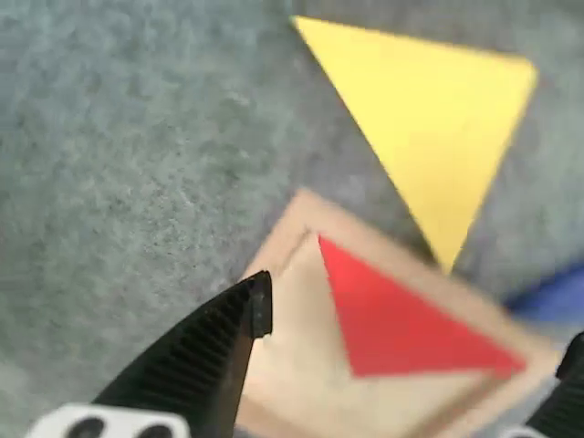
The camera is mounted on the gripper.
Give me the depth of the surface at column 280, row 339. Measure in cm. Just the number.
18.4
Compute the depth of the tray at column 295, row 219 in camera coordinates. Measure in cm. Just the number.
14.6
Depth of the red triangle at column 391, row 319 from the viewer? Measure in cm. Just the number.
16.3
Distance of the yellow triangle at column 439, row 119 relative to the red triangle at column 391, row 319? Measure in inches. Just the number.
3.1
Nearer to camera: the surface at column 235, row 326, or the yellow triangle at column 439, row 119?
surface at column 235, row 326
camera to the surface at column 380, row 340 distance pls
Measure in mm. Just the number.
168
